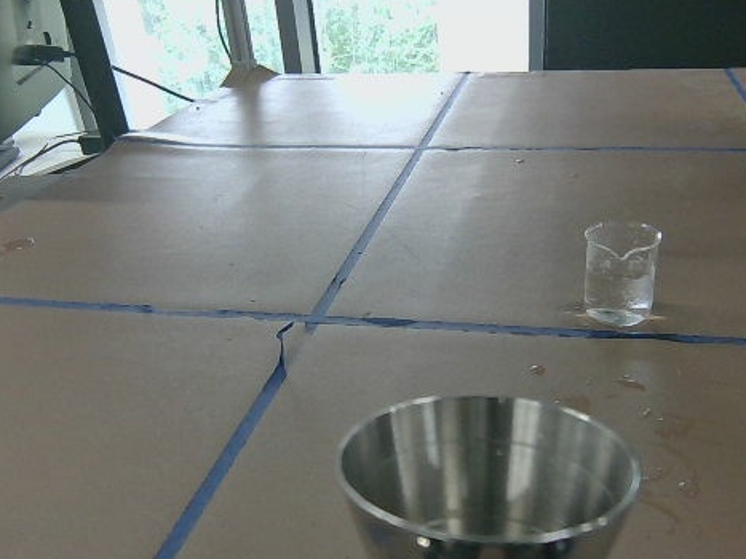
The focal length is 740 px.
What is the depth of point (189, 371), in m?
0.492
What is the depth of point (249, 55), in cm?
123.5
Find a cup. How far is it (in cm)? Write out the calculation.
Position in the image: (623, 301)
Endpoints: (585, 271), (653, 276)
Size in pixels = sqrt((653 - 585)**2 + (276 - 271)**2) = 68 px
Physical size ~ 4.5 cm
Distance = focal length * physical size / size in pixels = 740 * 4.5 / 68 = 49.0 cm
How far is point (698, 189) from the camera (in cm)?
71.7
